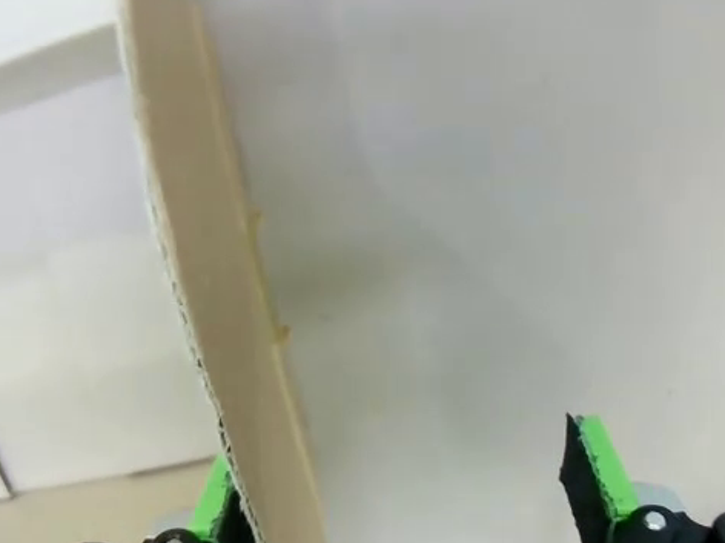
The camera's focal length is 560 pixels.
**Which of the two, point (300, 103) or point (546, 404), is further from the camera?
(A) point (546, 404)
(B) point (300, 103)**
A

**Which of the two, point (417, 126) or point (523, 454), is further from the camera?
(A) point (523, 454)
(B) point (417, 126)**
A

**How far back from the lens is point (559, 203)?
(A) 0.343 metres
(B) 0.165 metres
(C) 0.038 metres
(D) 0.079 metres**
A

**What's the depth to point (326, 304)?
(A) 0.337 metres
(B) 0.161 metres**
A

